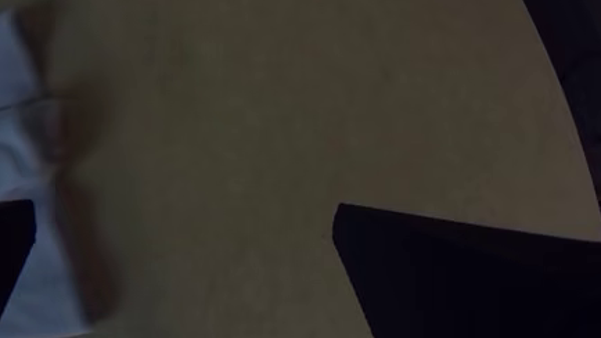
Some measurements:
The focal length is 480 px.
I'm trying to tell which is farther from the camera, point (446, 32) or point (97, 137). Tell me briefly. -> Point (446, 32) is further away.
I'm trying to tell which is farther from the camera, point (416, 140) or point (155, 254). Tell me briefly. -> Point (416, 140) is further away.
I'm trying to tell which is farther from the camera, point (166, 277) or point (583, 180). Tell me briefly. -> Point (583, 180) is further away.
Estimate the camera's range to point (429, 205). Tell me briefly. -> It's roughly 28.8 cm from the lens.
